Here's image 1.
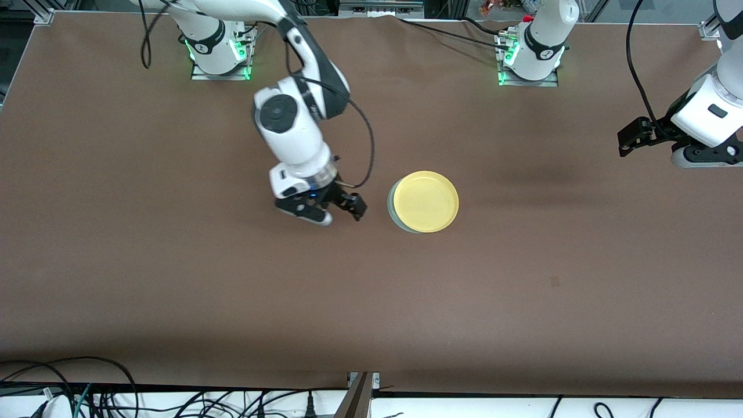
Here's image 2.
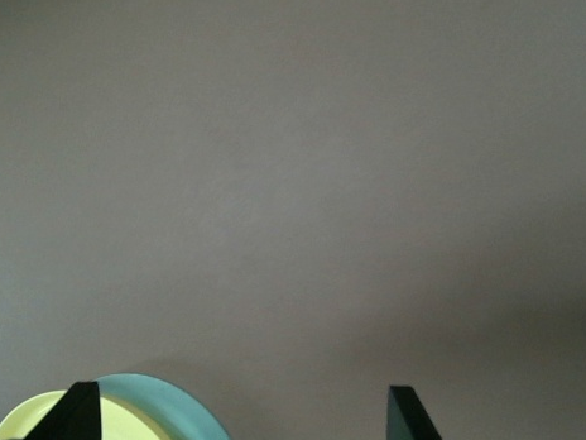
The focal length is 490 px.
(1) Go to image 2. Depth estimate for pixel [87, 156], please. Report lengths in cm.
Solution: 38.2cm or so.
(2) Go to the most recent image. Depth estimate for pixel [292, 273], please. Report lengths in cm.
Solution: 34.5cm or so.
